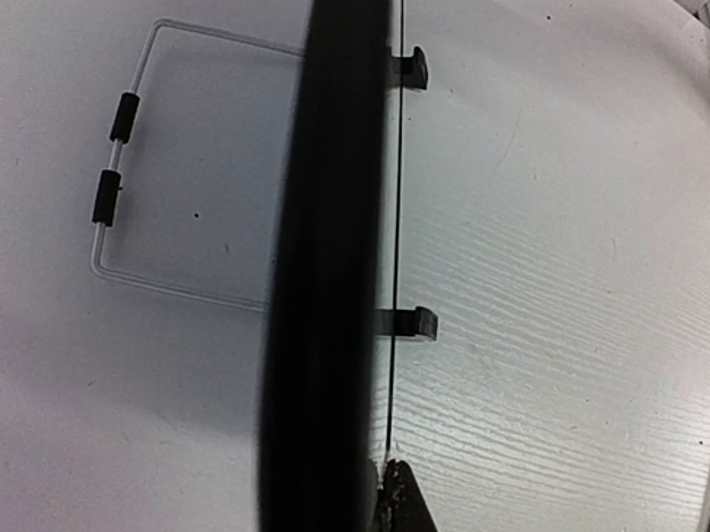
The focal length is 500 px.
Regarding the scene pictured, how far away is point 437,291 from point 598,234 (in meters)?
0.129

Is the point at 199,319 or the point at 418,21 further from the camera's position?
the point at 418,21

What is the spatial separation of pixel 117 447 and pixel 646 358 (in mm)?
316

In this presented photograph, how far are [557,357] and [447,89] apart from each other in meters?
0.183

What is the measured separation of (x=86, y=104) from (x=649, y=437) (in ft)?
1.319

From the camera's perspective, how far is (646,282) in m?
0.307

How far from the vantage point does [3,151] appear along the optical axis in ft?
0.742

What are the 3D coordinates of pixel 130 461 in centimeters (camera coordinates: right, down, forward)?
(-10.5, 9.3, 20.6)

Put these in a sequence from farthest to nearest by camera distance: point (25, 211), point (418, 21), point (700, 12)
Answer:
point (700, 12) > point (418, 21) > point (25, 211)

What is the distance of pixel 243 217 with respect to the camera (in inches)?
9.92

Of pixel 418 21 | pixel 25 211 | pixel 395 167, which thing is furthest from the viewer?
pixel 418 21

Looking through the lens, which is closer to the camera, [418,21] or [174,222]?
[174,222]

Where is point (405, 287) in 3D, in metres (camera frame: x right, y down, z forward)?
(0.027, 0.011, 0.263)

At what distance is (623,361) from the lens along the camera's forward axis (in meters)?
0.284

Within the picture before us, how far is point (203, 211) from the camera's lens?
0.248 m

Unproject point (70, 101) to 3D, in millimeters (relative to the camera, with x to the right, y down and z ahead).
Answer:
(-165, -91, 243)

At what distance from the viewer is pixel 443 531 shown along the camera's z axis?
0.756 ft

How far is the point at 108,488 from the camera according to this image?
20.0 cm

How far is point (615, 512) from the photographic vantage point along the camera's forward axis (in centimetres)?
25.4

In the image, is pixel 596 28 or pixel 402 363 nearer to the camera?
pixel 402 363

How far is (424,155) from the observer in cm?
28.8

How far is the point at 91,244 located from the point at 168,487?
124 mm

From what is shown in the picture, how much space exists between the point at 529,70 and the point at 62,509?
0.401 metres
